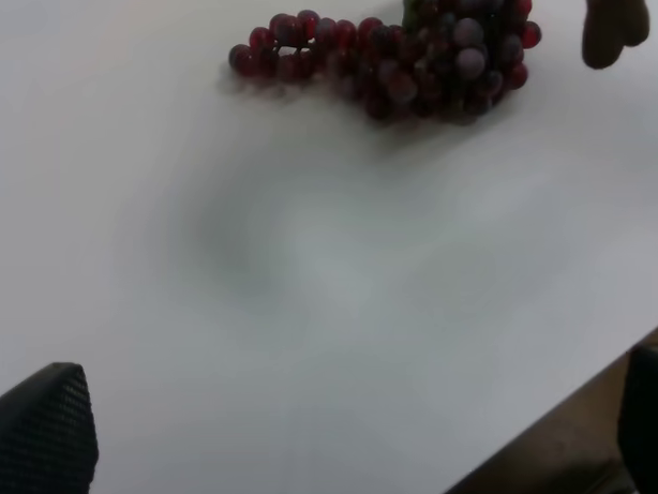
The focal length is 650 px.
1. I want the one farther from the camera, the spot at 506,17 or the spot at 312,369. Return JSON.
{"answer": "spot at 506,17"}
2. I want the one farther from the camera, the spot at 449,178 or the spot at 378,438. Return JSON.
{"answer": "spot at 449,178"}
3. From the spot at 4,175, how far is the spot at 378,438, in centimetres? Return JSON.
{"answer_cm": 28.9}
